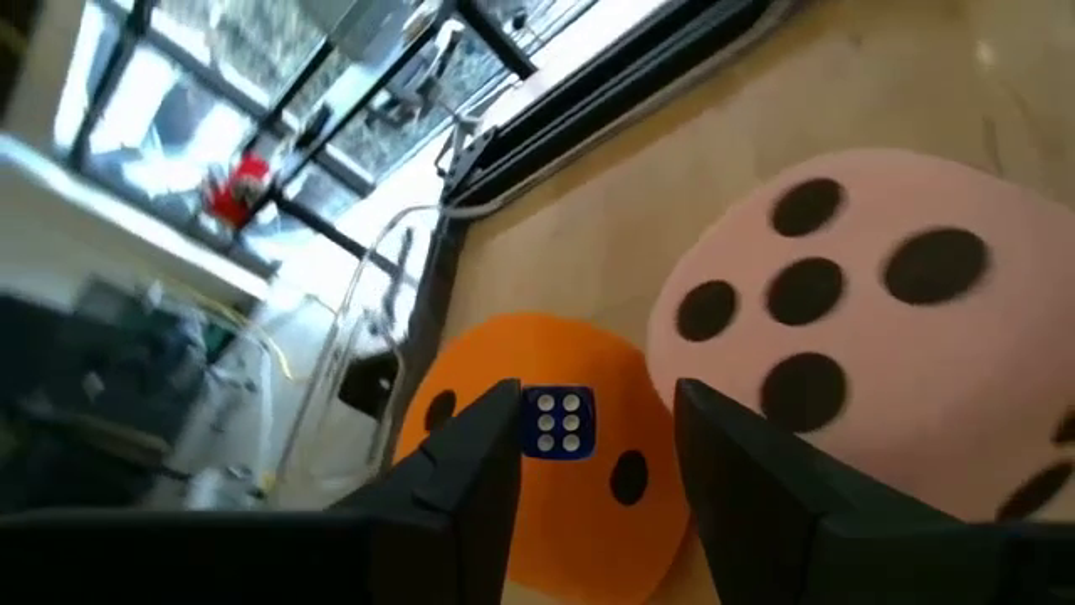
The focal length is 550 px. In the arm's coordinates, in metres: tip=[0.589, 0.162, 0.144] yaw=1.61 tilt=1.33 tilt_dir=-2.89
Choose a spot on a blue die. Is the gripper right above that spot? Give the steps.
Blue die: at (555, 446)
Spot straight below the gripper: (593, 404)
Gap right in the image: about -0.006 m
Gap up in the image: about -0.010 m
Image right, in the arm's axes = (cos(yaw), sin(yaw)) = (cos(1.61), sin(1.61)) = (-0.039, 0.999)
Image up, in the arm's axes = (-sin(yaw), cos(yaw)) = (-0.999, -0.039)
Move = gap right * image right + gap up * image up = -0.006 * (-0.039, 0.999) + (-0.010) * (-0.999, -0.039) = (0.010, -0.006) m
Goal = tip + move = (0.589, 0.162) + (0.010, -0.006) = (0.599, 0.156) m
Distance to move = sqrt(0.010^2 + (-0.006)^2) = 0.012 m
Lined up (within 0.02 m)? 0.012 < 0.02, so yes
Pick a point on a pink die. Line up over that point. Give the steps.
Pink die: at (874, 336)
Spot straight below the gripper: (593, 404)
Gap right in the image: about 0.050 m
Gap up in the image: about 0.005 m
Image right, in the arm's axes = (cos(yaw), sin(yaw)) = (cos(1.61), sin(1.61)) = (-0.039, 0.999)
Image up, in the arm's axes = (-sin(yaw), cos(yaw)) = (-0.999, -0.039)
Move = gap right * image right + gap up * image up = 0.050 * (-0.039, 0.999) + 0.005 * (-0.999, -0.039) = (-0.007, 0.050) m
Goal = tip + move = (0.589, 0.162) + (-0.007, 0.050) = (0.582, 0.212) m
Distance to move = sqrt((-0.007)^2 + 0.050^2) = 0.050 m
Lined up before the move (within 0.02 m)? 0.050 >= 0.02, so no
